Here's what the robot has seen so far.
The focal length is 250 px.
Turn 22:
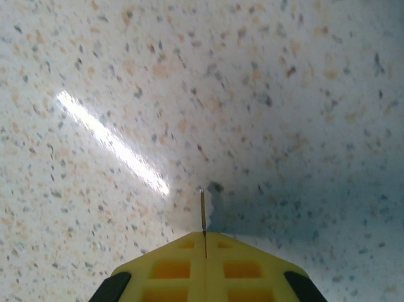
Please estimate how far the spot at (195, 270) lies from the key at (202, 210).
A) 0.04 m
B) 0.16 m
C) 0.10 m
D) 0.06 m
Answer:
A) 0.04 m
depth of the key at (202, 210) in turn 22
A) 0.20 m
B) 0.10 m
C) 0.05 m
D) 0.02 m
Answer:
B) 0.10 m
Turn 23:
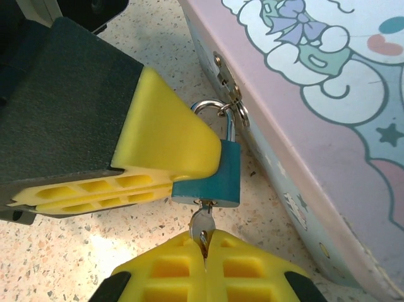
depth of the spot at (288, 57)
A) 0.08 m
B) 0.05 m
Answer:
A) 0.08 m
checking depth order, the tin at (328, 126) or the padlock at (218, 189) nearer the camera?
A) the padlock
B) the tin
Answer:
B) the tin
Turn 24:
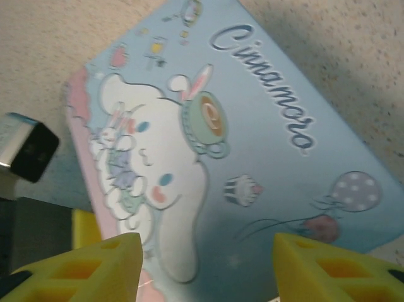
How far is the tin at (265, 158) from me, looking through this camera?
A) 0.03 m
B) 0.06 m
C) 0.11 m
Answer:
C) 0.11 m
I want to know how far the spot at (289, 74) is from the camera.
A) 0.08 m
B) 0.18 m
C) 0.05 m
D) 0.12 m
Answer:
D) 0.12 m
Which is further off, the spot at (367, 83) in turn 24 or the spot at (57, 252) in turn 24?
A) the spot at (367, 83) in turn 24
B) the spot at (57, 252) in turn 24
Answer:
A) the spot at (367, 83) in turn 24
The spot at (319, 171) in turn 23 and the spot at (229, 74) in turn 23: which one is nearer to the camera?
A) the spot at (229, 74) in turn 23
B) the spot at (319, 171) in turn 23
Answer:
B) the spot at (319, 171) in turn 23
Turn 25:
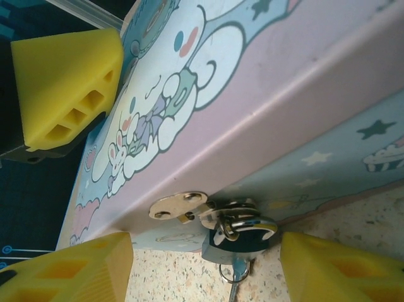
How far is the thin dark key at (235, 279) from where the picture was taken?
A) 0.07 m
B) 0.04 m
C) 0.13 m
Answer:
C) 0.13 m
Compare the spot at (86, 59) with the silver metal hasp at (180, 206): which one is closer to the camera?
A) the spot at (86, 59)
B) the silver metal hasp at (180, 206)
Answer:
B) the silver metal hasp at (180, 206)
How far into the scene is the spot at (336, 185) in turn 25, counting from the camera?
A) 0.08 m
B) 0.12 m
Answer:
A) 0.08 m
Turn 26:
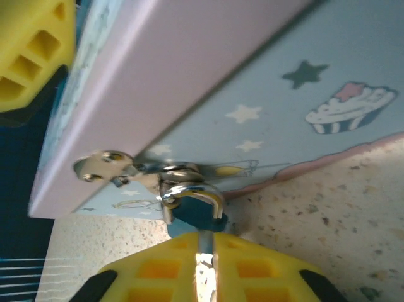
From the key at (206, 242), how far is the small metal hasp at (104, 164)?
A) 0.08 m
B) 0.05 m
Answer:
B) 0.05 m
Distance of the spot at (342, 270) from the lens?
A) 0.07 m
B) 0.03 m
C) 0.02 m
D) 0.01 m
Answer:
A) 0.07 m
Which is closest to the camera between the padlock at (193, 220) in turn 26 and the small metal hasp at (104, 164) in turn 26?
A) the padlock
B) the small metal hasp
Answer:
B) the small metal hasp
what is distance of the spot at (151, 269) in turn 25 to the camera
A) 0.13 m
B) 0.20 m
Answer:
B) 0.20 m
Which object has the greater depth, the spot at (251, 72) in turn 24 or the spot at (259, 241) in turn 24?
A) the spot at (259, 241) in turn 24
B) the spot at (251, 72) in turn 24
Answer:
B) the spot at (251, 72) in turn 24
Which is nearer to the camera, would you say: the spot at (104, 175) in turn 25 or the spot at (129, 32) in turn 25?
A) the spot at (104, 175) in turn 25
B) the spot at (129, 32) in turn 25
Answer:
A) the spot at (104, 175) in turn 25
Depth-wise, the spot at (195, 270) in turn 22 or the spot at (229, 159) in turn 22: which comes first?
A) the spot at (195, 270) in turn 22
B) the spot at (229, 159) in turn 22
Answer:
A) the spot at (195, 270) in turn 22
